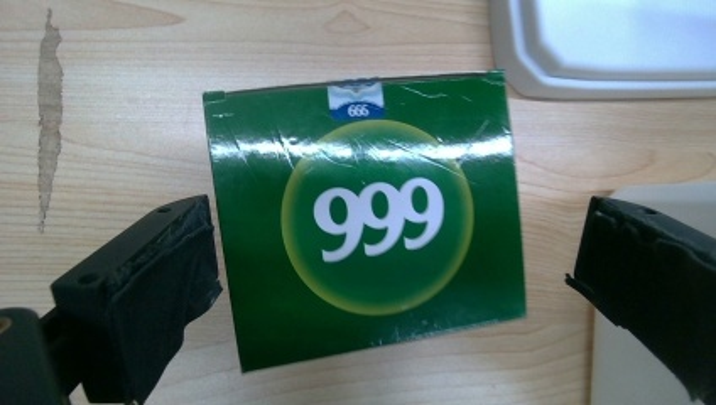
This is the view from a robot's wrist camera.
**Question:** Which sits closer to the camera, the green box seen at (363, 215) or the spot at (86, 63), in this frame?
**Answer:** The green box seen at (363, 215)

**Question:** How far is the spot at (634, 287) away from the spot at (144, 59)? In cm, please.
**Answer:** ~19.2 centimeters

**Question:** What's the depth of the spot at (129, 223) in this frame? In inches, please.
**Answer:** ~6.3 inches

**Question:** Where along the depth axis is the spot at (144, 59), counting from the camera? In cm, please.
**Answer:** ~16.1 centimeters

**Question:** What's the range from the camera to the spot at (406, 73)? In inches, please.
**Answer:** ~7.1 inches

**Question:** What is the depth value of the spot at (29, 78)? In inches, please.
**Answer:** ~6.1 inches

